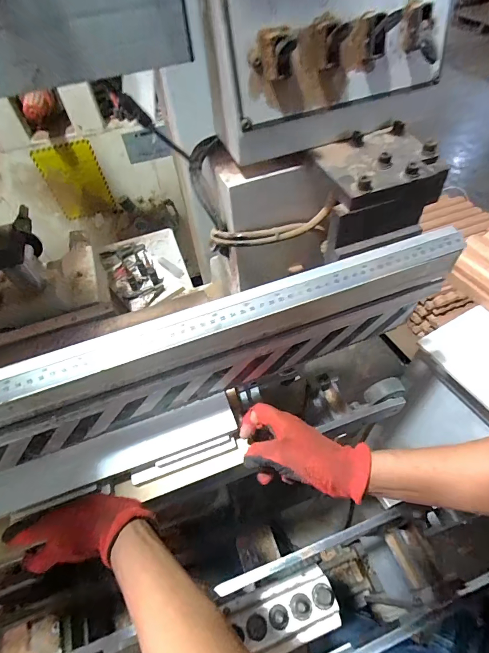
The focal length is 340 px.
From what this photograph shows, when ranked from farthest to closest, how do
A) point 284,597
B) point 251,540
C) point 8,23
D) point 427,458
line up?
point 251,540 → point 284,597 → point 427,458 → point 8,23

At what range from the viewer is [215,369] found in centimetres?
37.8

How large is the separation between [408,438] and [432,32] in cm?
79.3

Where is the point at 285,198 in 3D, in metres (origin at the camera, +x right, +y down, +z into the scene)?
(0.048, -0.147, 0.398)

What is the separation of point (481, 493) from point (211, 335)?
12.13 inches

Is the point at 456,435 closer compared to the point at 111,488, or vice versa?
the point at 111,488

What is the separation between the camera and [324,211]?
0.398 metres

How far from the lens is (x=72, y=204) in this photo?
1.380 m

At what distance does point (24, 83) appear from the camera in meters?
0.286

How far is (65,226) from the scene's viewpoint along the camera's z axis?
4.663 ft

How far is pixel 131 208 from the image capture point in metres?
1.442

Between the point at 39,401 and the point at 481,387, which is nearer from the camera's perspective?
the point at 39,401

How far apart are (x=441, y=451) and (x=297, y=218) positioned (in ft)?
1.001

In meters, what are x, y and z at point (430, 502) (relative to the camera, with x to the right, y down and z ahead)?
(0.193, 0.182, 0.358)

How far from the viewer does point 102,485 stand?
0.431 metres

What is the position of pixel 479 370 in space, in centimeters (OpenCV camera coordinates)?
(40.3, 7.6, 59.0)

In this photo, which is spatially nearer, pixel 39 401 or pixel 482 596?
pixel 39 401

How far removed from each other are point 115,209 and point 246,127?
126.6 centimetres

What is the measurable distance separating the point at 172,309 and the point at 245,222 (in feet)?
0.705

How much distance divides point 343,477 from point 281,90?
378mm

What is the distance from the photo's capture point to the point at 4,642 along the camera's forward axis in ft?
3.253

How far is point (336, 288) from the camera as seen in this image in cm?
34.4

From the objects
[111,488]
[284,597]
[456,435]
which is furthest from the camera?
[456,435]
